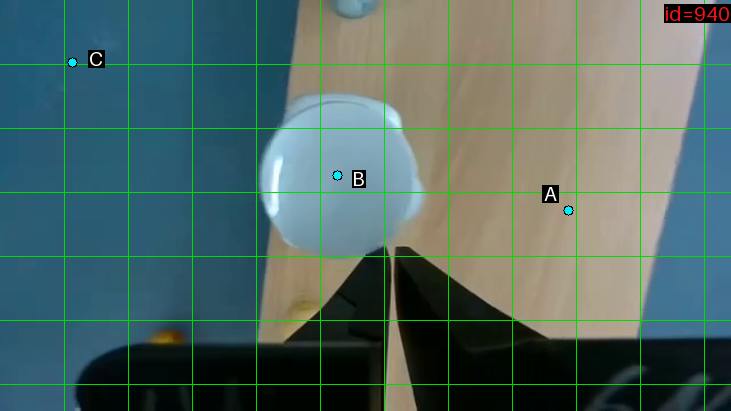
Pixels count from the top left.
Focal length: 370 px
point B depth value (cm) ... 9
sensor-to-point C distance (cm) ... 20
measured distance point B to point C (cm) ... 20
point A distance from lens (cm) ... 19
